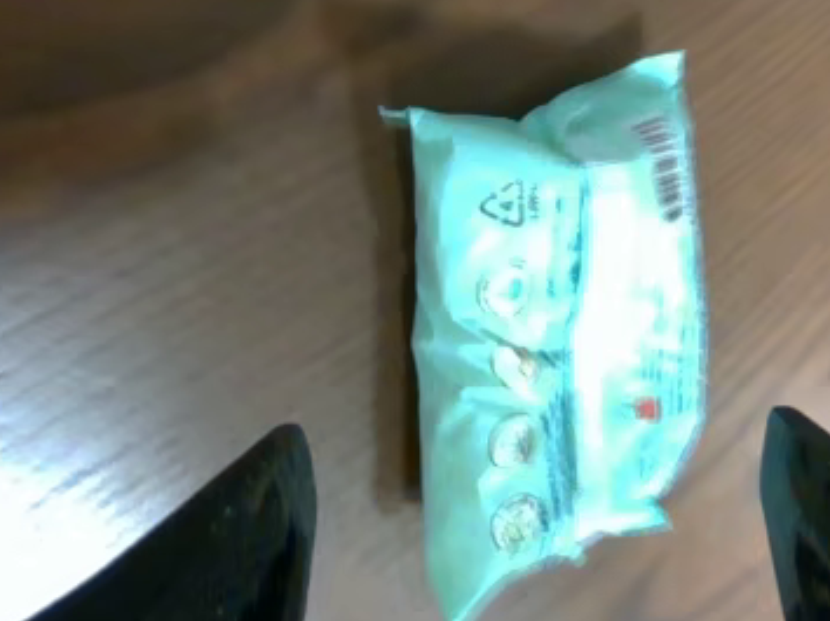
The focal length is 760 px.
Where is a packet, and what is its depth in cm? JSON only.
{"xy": [561, 287], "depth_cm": 15.6}
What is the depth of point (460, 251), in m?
0.147
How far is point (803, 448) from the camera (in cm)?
8.1
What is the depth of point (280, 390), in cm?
15.7
